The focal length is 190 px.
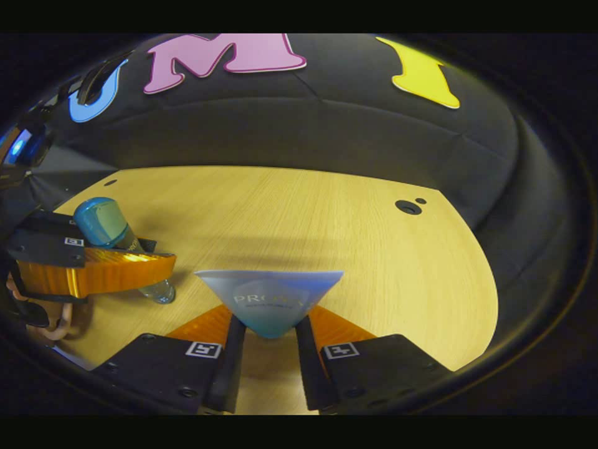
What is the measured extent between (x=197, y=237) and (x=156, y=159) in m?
0.482

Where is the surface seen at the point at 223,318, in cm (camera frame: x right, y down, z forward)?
(-4.7, 7.0, 10.2)

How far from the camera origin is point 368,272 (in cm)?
19.4

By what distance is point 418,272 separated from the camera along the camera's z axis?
19.7 centimetres

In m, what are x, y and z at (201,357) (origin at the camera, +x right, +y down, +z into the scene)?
(-0.039, 0.064, 0.051)

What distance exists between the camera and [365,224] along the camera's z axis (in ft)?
0.869

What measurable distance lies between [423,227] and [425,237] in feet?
0.095

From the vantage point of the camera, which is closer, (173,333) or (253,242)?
(173,333)

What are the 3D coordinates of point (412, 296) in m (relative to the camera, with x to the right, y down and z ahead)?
(0.136, 0.087, 0.169)

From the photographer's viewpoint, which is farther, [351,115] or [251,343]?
[351,115]

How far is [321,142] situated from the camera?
39.0cm

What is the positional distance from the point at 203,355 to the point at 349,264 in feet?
0.583

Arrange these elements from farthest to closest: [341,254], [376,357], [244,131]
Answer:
1. [244,131]
2. [341,254]
3. [376,357]

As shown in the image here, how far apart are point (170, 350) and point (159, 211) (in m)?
0.319

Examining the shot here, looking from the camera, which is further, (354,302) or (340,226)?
(340,226)

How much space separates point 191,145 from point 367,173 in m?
0.473

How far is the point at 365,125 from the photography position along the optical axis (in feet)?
1.084

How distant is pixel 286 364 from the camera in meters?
0.110

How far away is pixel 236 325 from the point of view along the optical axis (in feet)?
0.307

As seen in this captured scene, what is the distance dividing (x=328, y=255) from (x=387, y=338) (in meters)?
0.142

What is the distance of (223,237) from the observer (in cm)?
23.0

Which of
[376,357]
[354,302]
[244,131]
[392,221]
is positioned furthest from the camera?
[244,131]

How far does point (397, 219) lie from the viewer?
0.938 ft
